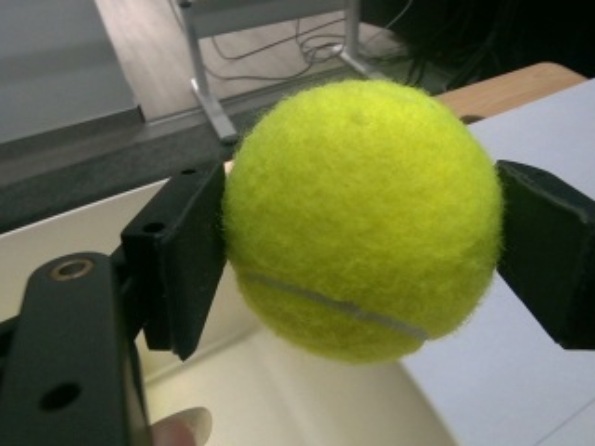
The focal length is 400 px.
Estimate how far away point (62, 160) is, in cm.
151.6
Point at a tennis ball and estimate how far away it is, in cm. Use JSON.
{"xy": [363, 199], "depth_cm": 8.5}
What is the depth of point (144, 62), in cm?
209.6
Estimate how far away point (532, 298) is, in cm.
9.3
